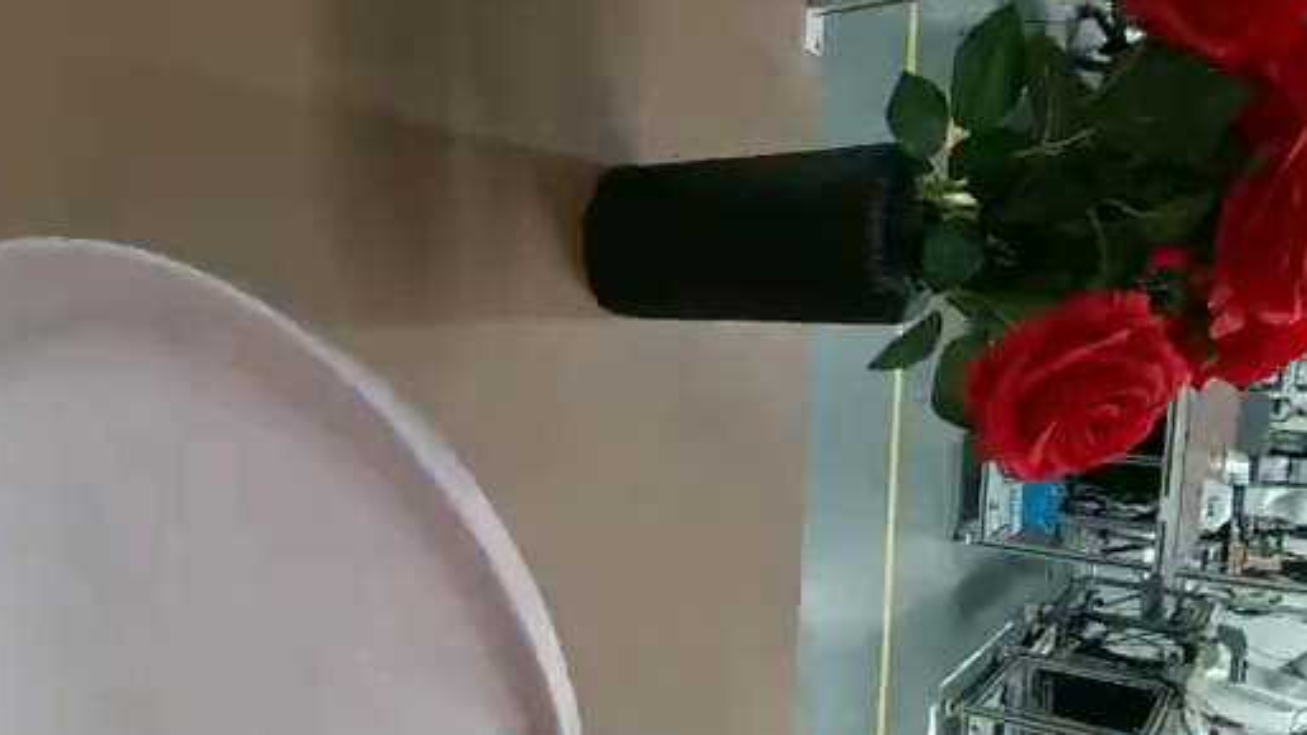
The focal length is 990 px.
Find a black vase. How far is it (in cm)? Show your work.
Position in the image: (746, 230)
Edges: (751, 158), (751, 321)
Span in the image = 321 - 158 = 163 px
Physical span ≈ 8.9 cm
Distance from the camera = focal length × physical span / span in the image = 990 × 8.9 / 163 = 54.1 cm
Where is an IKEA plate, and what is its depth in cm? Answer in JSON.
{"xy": [158, 624], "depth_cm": 18.0}
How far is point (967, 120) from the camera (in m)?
0.48
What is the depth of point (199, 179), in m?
0.39
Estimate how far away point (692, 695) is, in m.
0.75
